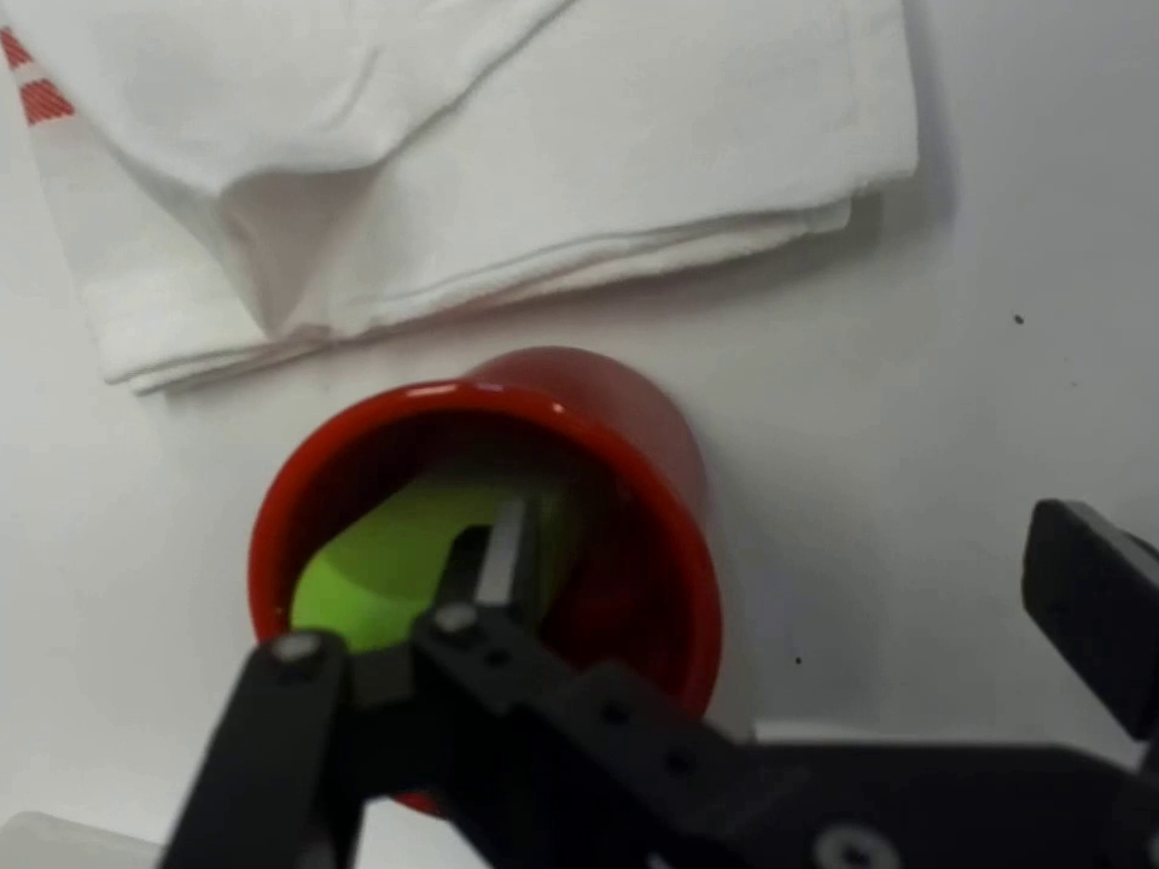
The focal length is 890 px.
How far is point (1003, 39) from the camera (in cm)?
19.9
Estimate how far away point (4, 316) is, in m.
0.262
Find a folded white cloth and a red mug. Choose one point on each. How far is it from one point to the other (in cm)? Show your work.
Folded white cloth: at (610, 170), depth ≈ 20.9 cm
Red mug: at (634, 592), depth ≈ 22.8 cm
Offset across the image ≈ 10.3 cm
Depth offset = 22.8 - 20.9 = 1.9 cm
Total distance = √(offset across the image² + depth offset²) = √(10.3² + 1.9²) = 10.5 cm
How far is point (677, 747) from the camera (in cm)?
8.7
